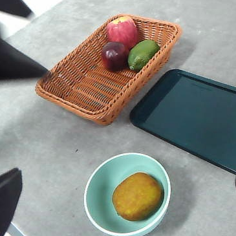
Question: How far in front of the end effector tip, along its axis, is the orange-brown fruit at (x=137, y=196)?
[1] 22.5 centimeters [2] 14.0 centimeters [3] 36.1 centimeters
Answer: 1

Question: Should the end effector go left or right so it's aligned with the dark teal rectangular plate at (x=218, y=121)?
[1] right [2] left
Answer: 1

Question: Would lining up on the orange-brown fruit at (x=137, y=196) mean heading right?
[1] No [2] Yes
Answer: 2

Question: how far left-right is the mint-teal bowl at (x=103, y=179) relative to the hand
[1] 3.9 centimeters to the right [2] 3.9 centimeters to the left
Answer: 2

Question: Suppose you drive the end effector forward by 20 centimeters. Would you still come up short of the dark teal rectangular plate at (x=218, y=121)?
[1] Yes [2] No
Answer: 1

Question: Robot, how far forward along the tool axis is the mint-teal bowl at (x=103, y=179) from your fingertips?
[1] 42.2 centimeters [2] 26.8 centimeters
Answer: 2

